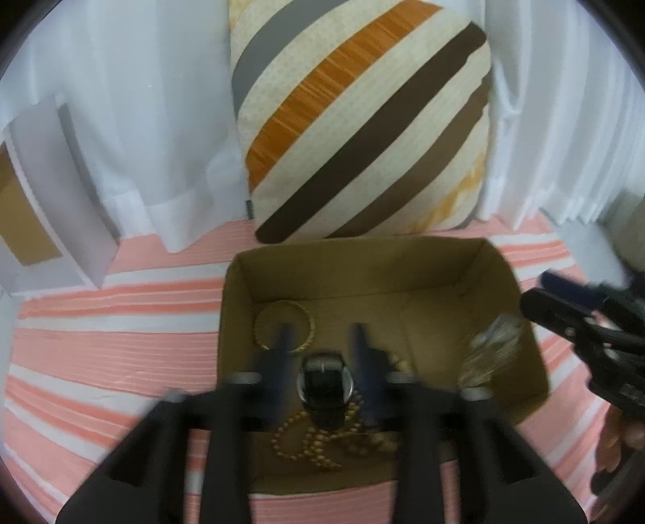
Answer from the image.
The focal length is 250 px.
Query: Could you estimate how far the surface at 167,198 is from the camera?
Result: 27.2 centimeters
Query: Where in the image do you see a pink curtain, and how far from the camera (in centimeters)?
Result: not visible
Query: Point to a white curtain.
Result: 141,120
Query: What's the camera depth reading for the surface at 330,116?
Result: 23.0 centimeters
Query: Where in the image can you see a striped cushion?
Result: 363,120
